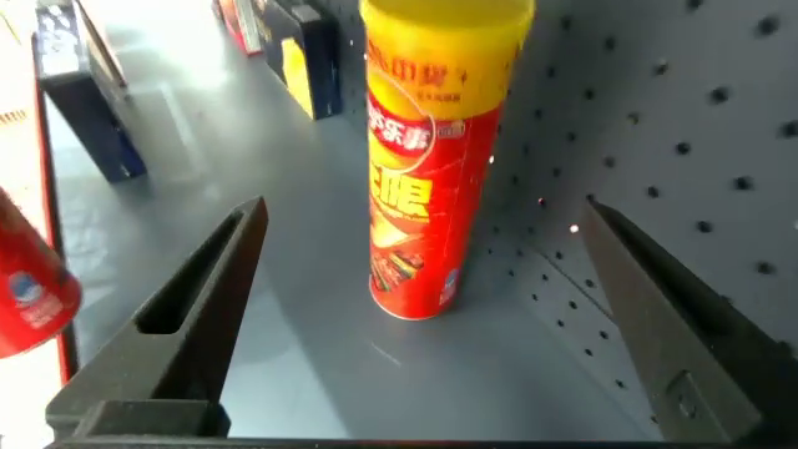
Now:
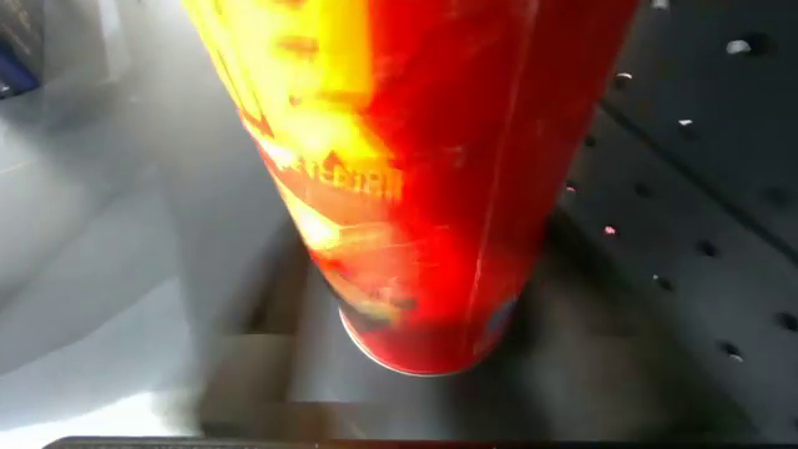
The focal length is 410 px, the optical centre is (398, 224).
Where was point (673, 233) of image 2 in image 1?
[511, 248]
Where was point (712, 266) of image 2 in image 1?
[525, 260]
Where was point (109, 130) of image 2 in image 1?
[190, 200]
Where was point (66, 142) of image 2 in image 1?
[163, 208]
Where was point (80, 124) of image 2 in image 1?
[169, 196]
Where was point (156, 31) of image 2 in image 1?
[210, 135]
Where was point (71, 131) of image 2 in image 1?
[164, 201]
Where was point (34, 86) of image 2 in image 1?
[140, 172]
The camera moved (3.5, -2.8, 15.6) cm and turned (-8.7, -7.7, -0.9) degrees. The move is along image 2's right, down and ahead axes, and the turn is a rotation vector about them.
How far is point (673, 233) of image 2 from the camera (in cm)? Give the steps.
Same point in image 1: (511, 248)
Lens distortion: small
Corrected for the turn = (511, 248) rotated by (8.7, 7.7, 0.9) degrees = (573, 187)
Parallax in x = 573 - 673 = -100 px
Pixels from centre = 573 - 398 = 175 px
Depth = (focal length * move right - pixels from centre * move ahead) / parallax = (410 * 3.5 - 175 * 15.6) / (-100) = (1435 - 2730) / (-100) = -1295 / (-100) = 12.9 cm
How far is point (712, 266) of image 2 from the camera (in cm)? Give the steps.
Same point in image 1: (525, 260)
Lens distortion: small
Corrected for the turn = (525, 260) rotated by (8.7, 7.7, 0.9) degrees = (588, 200)
Parallax in x = 588 - 712 = -124 px
Pixels from centre = 588 - 398 = 190 px
Depth = (focal length * move right - pixels from centre * move ahead) / parallax = (410 * 3.5 - 190 * 15.6) / (-124) = (1435 - 2964) / (-124) = -1529 / (-124) = 12.3 cm
